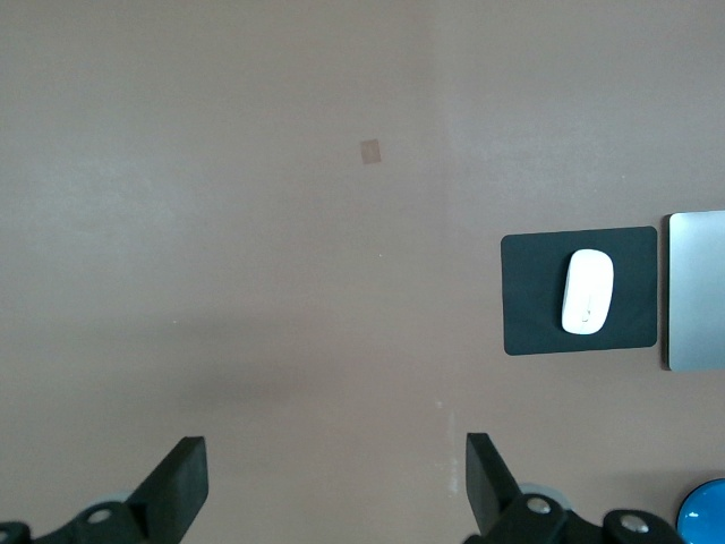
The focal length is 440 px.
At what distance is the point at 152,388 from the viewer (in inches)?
23.68

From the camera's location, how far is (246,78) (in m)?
0.555

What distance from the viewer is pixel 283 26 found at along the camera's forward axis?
1.795ft

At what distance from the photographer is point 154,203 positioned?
0.574 meters

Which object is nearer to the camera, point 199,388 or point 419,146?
point 419,146

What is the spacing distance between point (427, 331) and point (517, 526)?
49.6 centimetres

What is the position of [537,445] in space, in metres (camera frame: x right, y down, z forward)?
(0.239, 0.235, 0.607)

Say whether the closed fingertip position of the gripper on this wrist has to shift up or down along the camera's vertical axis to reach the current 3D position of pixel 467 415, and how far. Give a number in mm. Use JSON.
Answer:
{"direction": "down", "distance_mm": 128}

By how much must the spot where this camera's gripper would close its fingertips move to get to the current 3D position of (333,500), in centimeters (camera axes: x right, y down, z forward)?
(-3.6, 25.4, 45.4)

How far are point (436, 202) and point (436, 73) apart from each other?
0.531 ft

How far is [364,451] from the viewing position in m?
0.609

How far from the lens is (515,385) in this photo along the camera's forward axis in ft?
1.961

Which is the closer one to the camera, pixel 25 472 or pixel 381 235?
pixel 381 235

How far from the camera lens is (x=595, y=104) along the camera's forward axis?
1.823ft

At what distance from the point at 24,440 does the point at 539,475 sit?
2.379 ft

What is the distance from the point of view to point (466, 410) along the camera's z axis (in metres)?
0.602

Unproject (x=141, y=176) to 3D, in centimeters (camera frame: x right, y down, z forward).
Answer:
(-29.4, -13.2, 57.0)

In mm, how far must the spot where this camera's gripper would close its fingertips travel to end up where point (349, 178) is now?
446

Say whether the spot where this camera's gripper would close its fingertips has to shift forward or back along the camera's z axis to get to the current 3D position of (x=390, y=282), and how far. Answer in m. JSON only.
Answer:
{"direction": "forward", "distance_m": 0.419}

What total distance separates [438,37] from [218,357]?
0.506 metres

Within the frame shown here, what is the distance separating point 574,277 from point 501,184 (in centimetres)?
15.3

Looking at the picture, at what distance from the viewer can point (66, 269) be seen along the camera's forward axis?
0.584 metres

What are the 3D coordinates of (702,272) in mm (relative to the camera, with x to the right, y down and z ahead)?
(446, -6, 576)

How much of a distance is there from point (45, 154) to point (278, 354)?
40.0cm
